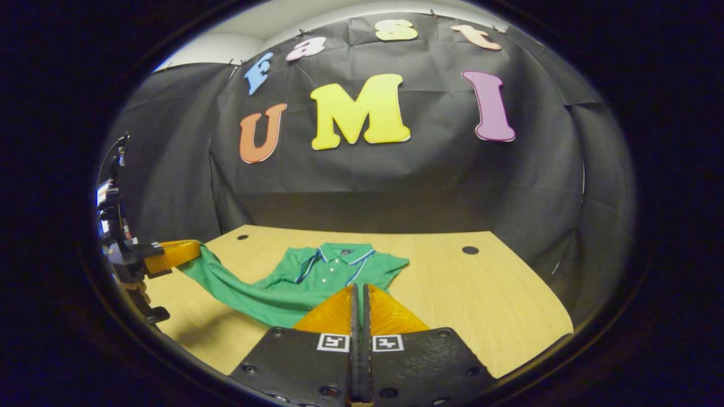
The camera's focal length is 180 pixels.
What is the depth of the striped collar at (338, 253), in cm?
50.4
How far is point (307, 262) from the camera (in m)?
0.44
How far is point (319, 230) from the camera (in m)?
0.69
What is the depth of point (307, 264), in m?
0.43
